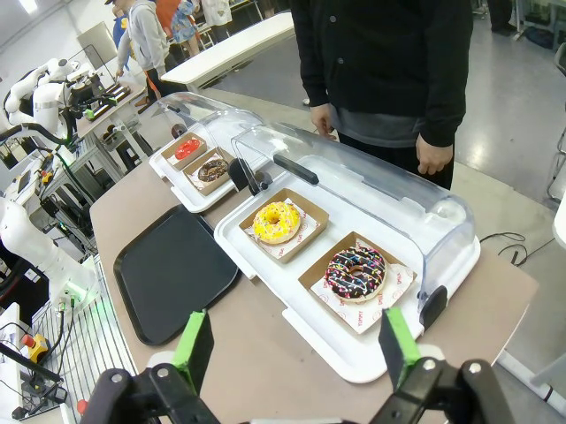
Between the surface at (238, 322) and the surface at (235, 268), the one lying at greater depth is the surface at (235, 268).
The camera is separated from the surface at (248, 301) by 55.2 cm.
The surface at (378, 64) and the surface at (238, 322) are 58.5 cm apart.
